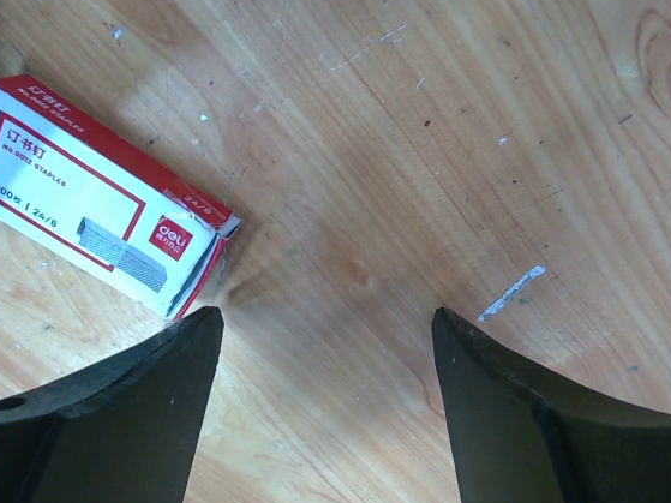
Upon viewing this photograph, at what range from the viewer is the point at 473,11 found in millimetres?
111

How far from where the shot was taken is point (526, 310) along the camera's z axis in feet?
0.476

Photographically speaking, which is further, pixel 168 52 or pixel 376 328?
pixel 376 328

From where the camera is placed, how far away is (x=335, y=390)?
16.9 centimetres

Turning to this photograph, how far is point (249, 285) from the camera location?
0.153 m

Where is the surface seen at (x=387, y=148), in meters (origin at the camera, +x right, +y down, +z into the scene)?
(0.014, -0.028, 0.128)

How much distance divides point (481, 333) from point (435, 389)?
0.053 metres

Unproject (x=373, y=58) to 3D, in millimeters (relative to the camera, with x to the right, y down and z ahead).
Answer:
(10, -49, 119)

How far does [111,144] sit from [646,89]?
140 millimetres

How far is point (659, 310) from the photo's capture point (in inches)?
5.50

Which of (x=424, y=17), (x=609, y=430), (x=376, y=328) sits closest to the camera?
(x=609, y=430)

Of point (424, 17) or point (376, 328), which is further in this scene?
point (376, 328)

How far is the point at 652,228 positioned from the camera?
12.9 centimetres

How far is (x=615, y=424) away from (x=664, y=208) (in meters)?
0.095

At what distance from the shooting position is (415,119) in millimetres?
124

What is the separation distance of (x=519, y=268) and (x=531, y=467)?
7.7 cm

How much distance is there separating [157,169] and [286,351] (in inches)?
2.88

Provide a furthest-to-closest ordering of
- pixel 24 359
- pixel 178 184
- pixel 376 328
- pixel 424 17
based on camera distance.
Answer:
pixel 24 359, pixel 376 328, pixel 178 184, pixel 424 17

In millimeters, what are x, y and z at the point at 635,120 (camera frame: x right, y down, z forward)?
(77, -34, 117)

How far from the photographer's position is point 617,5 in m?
0.107

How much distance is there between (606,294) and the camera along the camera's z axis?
0.458 feet

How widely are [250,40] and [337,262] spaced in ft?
0.219
